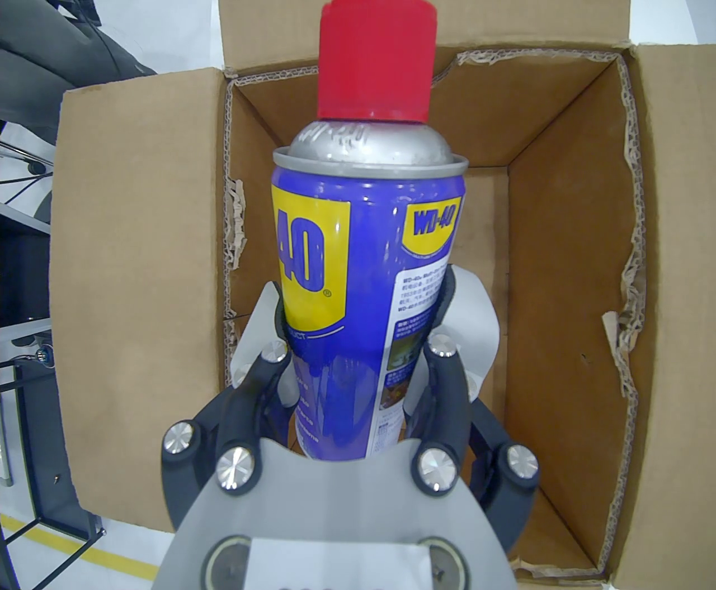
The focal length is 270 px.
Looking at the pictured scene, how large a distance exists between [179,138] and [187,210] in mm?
43

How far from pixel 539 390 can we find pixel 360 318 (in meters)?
0.221

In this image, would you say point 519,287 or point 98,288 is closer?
point 98,288

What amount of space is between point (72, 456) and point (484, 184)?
1.346ft

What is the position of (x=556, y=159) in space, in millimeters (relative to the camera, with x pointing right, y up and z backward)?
(154, 93, -185)

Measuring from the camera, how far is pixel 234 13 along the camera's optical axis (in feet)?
0.463

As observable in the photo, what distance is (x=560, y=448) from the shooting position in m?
0.181

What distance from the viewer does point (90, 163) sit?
15.8 centimetres

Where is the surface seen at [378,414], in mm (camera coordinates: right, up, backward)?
(12, -51, -105)

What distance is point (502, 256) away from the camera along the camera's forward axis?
27.4 cm

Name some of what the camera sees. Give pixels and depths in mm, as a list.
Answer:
- box (566, 290): 181 mm
- spray can (359, 246): 70 mm

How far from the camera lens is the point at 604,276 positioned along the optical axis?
0.477 ft

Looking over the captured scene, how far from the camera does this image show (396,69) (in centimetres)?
6.4

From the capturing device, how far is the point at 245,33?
14.4 centimetres

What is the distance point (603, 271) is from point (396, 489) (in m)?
0.175

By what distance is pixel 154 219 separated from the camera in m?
0.156

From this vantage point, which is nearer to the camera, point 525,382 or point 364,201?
point 364,201

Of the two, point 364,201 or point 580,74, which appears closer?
point 364,201
